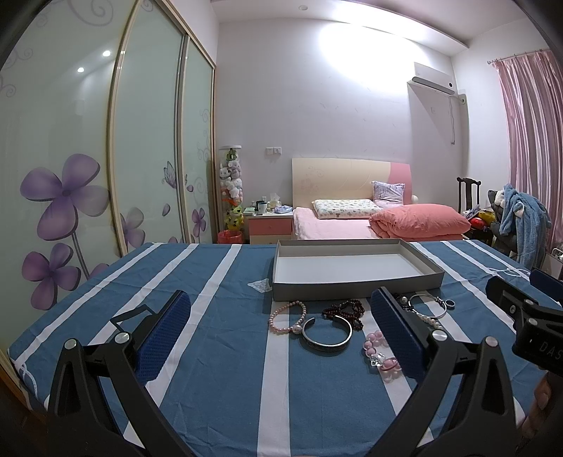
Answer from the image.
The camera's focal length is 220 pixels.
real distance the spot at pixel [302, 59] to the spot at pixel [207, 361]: 2.84 m
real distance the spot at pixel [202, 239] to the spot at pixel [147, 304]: 1.78 m
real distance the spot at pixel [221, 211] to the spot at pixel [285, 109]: 1.39 m
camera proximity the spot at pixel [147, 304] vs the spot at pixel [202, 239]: the spot at pixel [147, 304]
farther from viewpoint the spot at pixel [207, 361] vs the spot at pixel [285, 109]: the spot at pixel [285, 109]
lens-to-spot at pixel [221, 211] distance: 2.47 m
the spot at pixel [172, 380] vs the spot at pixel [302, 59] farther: the spot at pixel [302, 59]
